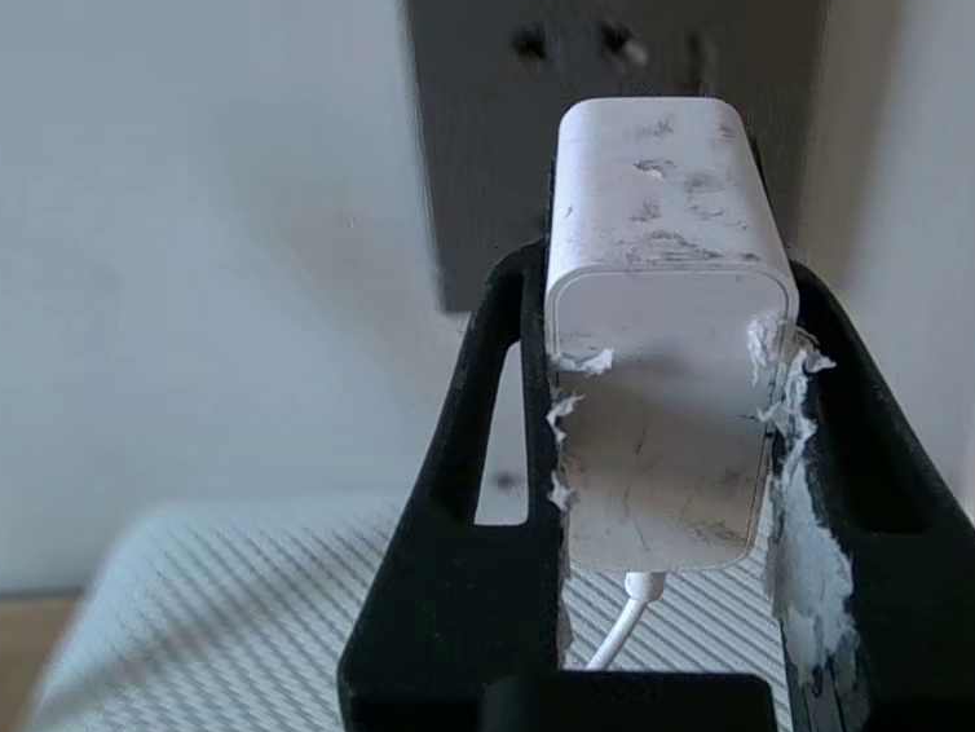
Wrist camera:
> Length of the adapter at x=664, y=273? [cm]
Roughly 6.8 centimeters
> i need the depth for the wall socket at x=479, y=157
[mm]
Roughly 193 millimeters
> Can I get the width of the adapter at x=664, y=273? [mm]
Roughly 28 millimeters
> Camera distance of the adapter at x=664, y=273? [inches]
Roughly 3.8 inches
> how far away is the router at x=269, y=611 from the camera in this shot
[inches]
Roughly 9.3 inches
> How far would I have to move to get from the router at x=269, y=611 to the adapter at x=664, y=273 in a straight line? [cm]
Roughly 19.3 centimeters
